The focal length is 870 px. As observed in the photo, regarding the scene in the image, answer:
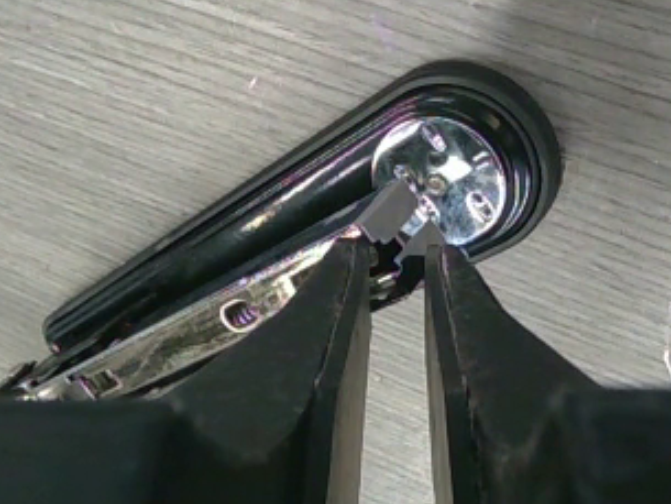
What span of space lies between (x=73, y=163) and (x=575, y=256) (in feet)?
0.42

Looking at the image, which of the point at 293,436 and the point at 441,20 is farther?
the point at 441,20

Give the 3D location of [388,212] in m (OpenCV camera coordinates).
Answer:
(0.010, -0.008, 0.166)

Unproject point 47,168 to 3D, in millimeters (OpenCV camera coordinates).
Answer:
(-75, -22, 232)

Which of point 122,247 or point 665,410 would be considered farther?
point 122,247

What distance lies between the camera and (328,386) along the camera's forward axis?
0.09m

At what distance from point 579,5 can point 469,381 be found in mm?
96

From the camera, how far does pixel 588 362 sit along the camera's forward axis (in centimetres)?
19.2

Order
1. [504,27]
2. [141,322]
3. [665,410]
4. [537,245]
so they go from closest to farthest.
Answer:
[665,410] < [504,27] < [537,245] < [141,322]

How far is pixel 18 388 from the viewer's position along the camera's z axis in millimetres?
242

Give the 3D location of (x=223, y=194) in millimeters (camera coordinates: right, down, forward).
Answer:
(-27, -14, 212)

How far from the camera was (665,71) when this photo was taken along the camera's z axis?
154 millimetres

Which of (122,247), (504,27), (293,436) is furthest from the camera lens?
(122,247)

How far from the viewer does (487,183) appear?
0.17m

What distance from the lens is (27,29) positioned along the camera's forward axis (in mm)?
212

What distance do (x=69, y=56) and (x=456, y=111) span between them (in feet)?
0.33

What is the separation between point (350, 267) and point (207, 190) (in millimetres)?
92

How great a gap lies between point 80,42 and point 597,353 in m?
0.14

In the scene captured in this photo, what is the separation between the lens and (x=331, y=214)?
7.21 inches

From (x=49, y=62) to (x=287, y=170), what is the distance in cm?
6.9

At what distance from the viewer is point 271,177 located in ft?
0.65

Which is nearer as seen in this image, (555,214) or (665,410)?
(665,410)

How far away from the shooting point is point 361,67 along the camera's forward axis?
180 mm
